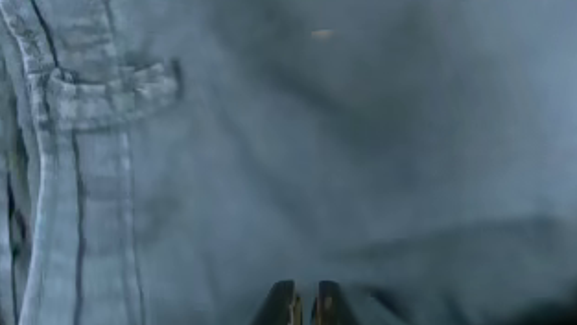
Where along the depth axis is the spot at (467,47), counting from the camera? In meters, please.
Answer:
0.197 meters
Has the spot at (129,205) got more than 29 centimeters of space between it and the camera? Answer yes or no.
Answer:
No
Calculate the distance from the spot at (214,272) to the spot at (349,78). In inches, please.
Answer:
2.7 inches
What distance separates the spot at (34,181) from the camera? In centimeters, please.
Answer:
14.8 centimeters
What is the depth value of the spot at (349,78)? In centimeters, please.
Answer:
18.1 centimeters
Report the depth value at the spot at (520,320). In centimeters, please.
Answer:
21.6 centimeters
